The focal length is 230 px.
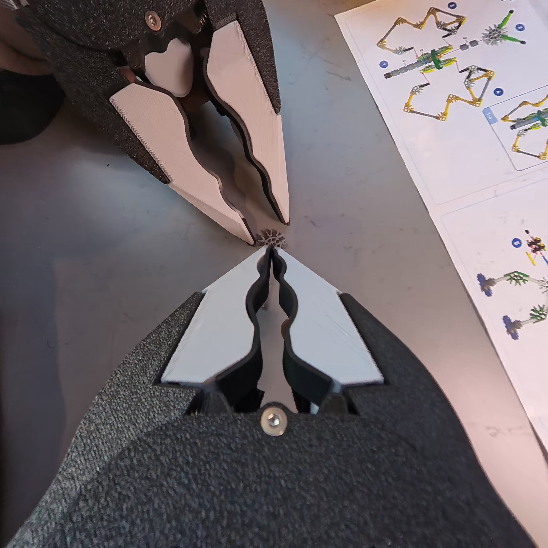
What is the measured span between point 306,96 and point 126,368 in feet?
0.72

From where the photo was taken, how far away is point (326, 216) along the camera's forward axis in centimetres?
17.1

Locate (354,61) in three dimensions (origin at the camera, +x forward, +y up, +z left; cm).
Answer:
(18.8, 17.4, -6.6)

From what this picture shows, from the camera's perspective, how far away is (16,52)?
0.544ft

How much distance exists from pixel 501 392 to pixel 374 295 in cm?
9.8

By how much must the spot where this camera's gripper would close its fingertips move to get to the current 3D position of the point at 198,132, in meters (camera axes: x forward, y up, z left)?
(0.035, 0.101, 0.062)

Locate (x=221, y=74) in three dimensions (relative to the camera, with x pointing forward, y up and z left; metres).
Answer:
(0.112, 0.097, 0.026)

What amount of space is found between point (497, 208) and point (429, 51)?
138 millimetres

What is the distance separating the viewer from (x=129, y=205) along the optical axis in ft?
0.60

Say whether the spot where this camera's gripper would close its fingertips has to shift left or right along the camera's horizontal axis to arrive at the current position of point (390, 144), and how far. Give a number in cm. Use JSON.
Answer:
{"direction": "right", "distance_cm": 8.9}

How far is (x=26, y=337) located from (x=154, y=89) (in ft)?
0.65

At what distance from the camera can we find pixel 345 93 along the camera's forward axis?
0.605ft

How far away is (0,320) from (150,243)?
5.00 inches

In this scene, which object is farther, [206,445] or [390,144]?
[390,144]

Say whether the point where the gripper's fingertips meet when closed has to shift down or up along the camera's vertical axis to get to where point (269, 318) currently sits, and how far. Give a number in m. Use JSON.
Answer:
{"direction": "down", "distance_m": 0.046}

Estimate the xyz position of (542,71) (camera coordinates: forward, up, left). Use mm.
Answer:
(175, 154, -205)

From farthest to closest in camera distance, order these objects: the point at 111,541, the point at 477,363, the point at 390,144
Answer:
the point at 390,144
the point at 477,363
the point at 111,541

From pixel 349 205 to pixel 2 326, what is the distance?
0.909ft

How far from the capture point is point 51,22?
86mm

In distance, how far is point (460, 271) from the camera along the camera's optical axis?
160 mm

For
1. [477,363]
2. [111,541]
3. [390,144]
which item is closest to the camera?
[111,541]

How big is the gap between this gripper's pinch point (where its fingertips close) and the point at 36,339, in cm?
18.8

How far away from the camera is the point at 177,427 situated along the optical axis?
0.05 meters

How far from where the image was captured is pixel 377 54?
0.615 ft

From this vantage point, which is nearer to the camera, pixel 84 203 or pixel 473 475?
pixel 473 475

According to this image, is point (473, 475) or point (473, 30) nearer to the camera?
point (473, 475)

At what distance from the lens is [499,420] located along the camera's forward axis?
14.5 centimetres
